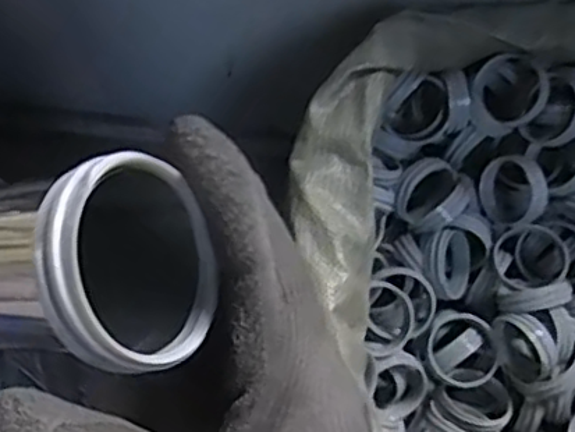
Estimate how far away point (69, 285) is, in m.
0.21
